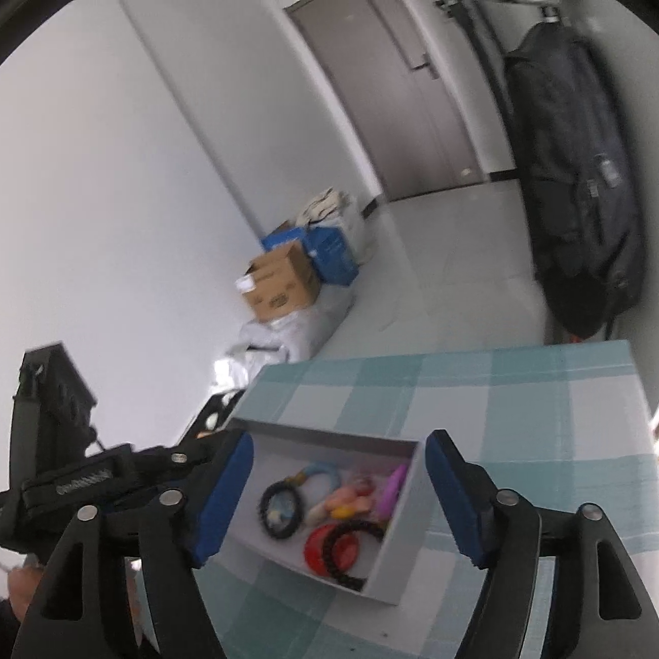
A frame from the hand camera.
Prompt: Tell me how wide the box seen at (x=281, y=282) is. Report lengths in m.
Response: Probably around 0.293 m.

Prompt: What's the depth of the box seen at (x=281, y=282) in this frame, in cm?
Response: The box seen at (x=281, y=282) sits about 114.6 cm away.

